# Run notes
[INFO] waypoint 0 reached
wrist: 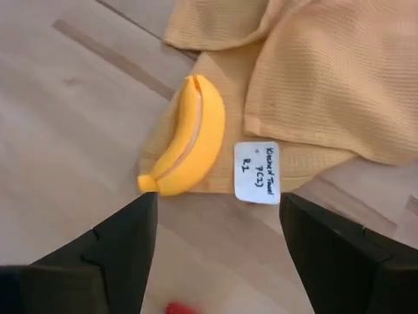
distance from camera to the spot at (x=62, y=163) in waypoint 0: 219 mm.
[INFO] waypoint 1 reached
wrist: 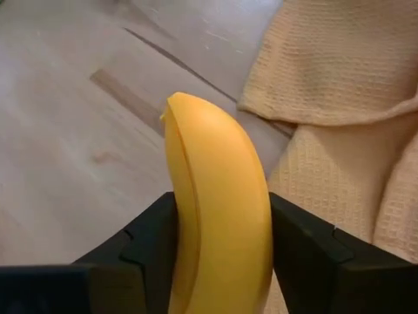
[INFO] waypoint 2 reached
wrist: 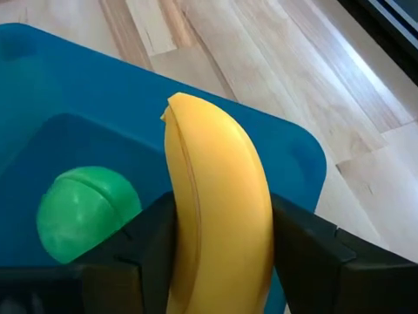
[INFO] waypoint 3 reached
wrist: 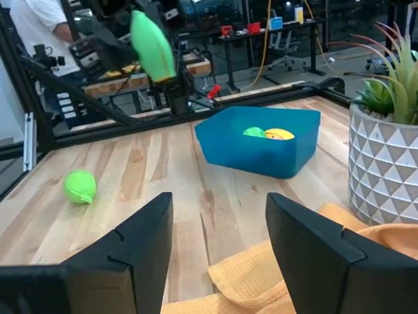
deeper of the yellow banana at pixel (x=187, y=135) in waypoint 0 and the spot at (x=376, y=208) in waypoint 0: The spot at (x=376, y=208) in waypoint 0.
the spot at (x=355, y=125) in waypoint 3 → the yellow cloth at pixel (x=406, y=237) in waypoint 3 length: 112 mm.
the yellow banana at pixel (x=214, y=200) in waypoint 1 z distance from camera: 82 mm.
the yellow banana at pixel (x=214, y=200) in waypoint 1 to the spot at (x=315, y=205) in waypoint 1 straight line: 75 mm.
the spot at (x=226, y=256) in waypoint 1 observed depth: 80 mm.
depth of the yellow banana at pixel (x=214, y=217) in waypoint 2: 82 mm.
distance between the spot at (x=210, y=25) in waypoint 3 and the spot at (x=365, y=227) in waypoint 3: 4244 mm.
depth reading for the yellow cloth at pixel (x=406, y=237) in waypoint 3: 256 mm.
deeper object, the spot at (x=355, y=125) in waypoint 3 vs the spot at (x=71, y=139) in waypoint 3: The spot at (x=71, y=139) in waypoint 3.
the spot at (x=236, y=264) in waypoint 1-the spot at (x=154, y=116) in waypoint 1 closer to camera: The spot at (x=236, y=264) in waypoint 1.
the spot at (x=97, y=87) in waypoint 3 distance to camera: 1700 mm.
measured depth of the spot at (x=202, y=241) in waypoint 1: 80 mm.
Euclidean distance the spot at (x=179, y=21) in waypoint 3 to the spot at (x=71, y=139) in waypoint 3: 455 mm.
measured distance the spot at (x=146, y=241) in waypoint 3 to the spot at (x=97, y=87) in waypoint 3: 1817 mm.
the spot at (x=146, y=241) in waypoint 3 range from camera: 69 mm.
